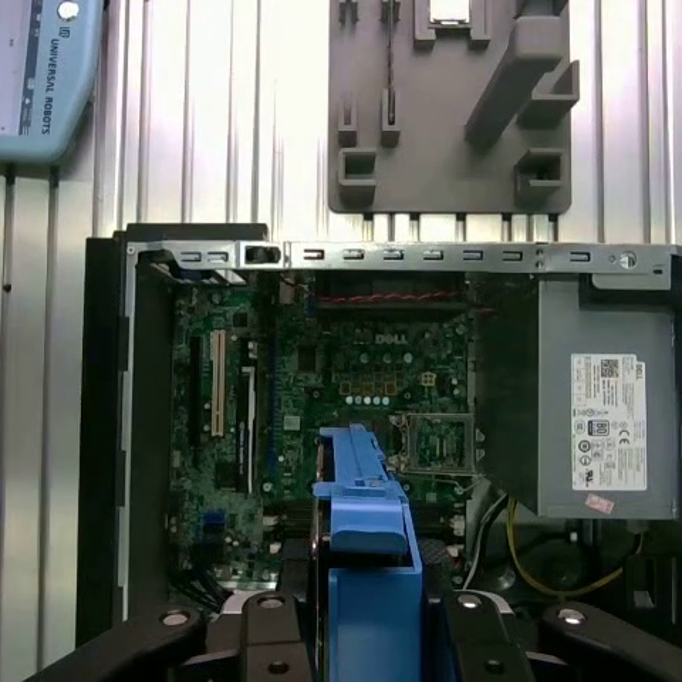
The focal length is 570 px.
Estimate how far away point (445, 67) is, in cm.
48.4
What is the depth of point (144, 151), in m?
0.498
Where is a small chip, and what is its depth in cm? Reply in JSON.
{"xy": [290, 422], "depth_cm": 46.6}
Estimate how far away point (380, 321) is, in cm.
46.5
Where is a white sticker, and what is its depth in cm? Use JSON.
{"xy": [608, 382], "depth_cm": 32.1}
